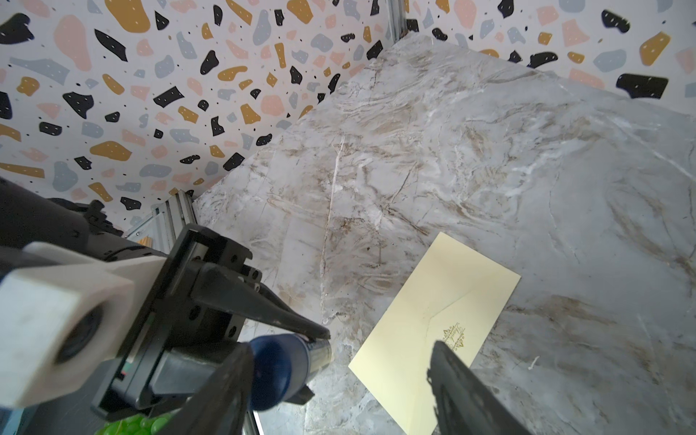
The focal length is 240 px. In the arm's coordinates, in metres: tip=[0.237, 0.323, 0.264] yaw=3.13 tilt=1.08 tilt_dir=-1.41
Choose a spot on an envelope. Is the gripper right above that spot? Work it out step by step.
Envelope: pixel (448, 304)
Going straight down, the gripper lands at: (403, 377)
Error right in the image ≈ 0.068 m
Error up in the image ≈ 0.075 m
Image right, in the arm's axes = (cos(yaw), sin(yaw)) = (cos(3.13), sin(3.13)) = (-1.000, 0.012)
Image up, in the arm's axes = (-sin(yaw), cos(yaw)) = (-0.012, -1.000)
Move = error right * image right + error up * image up = 0.068 * (-1.000, 0.012) + 0.075 * (-0.012, -1.000) = (-0.069, -0.074) m
Goal = tip + move = (0.237, 0.323) + (-0.069, -0.074) = (0.168, 0.249) m
Length of the move = sqrt((-0.069)^2 + (-0.074)^2) = 0.101 m
Lined up (within 0.02 m)? 0.101 >= 0.02, so no
